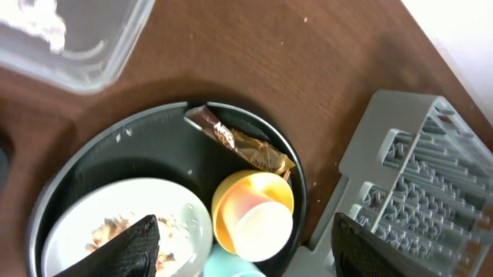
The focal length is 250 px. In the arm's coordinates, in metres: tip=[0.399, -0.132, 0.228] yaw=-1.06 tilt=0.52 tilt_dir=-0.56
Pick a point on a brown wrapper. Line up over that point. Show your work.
Brown wrapper: pixel (252, 149)
Going straight down, the gripper lands at: (159, 128)
Offset right in the picture ≈ 0.115 m
Offset up in the picture ≈ -0.034 m
Picture right, in the arm's axes = (cos(yaw), sin(yaw)) = (cos(-1.06), sin(-1.06)) = (0.489, -0.872)
Picture up, in the arm's axes = (-sin(yaw), cos(yaw)) = (0.872, 0.489)
Move = offset right * picture right + offset up * picture up = 0.115 * (0.489, -0.872) + (-0.034) * (0.872, 0.489) = (0.027, -0.117) m
Goal = tip + move = (0.399, -0.132) + (0.027, -0.117) = (0.426, -0.249) m
Distance to move = sqrt(0.027^2 + (-0.117)^2) = 0.120 m
Lined up before moving (within 0.02 m)? 0.120 >= 0.02, so no
